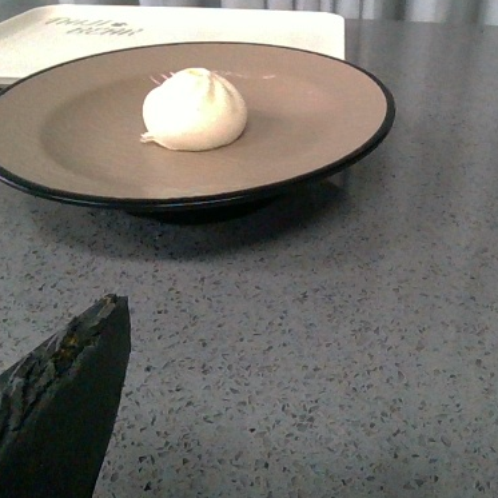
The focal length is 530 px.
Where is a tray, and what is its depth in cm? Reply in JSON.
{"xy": [26, 46], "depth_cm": 55.5}
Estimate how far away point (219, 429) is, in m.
0.17
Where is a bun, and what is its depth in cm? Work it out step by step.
Pixel: (194, 108)
Endpoints: (143, 110), (247, 110)
Size in pixels = 247 - 143 = 104 px
Real size ≈ 5.8 cm
Depth = focal length · real size / size in pixels = 530 · 5.8 / 104 = 29.6 cm
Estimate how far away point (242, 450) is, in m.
0.17
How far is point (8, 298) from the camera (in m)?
0.23
